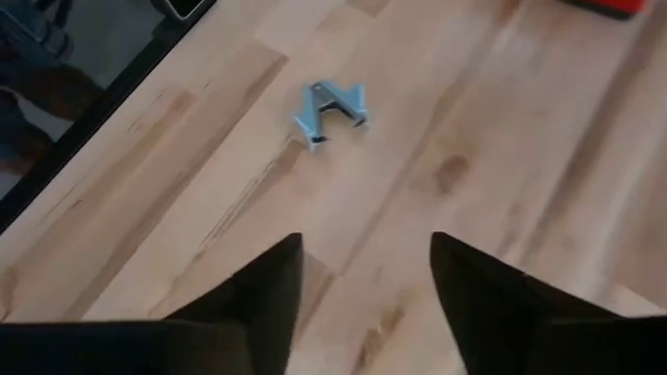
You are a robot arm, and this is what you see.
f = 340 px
- closer: point (628, 184) or point (297, 35): Point (628, 184)
- camera depth of point (437, 86): 0.262 meters
- camera range to point (306, 168): 0.248 meters
- real distance point (80, 284) to point (437, 86): 0.297 meters
- point-to-point distance point (306, 168)–point (477, 198): 0.122 meters
- point (483, 163) z distance from camera: 0.242 meters
